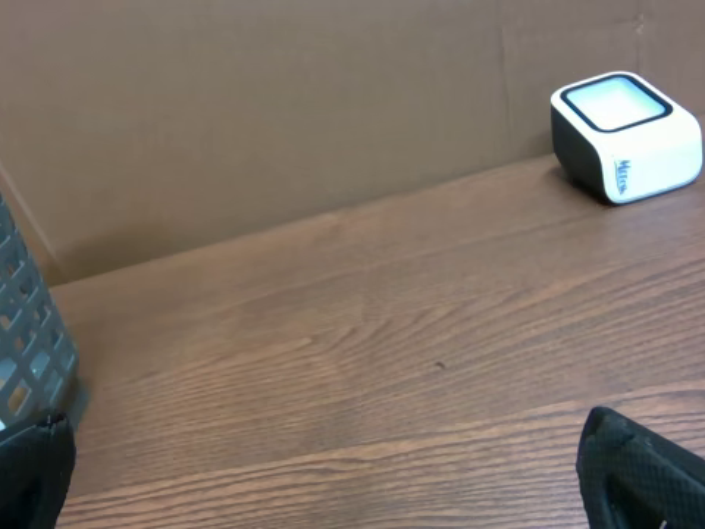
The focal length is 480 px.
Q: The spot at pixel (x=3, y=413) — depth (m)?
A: It's 0.289 meters away.
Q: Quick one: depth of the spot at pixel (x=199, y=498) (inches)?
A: Depth: 11.6 inches.
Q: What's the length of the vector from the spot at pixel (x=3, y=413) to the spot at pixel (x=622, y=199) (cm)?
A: I'd say 52.6 centimeters.
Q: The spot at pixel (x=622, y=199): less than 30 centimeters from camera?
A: Nope
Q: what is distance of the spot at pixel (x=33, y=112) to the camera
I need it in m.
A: It's about 0.579 meters away.
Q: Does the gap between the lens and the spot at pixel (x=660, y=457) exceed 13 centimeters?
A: Nope
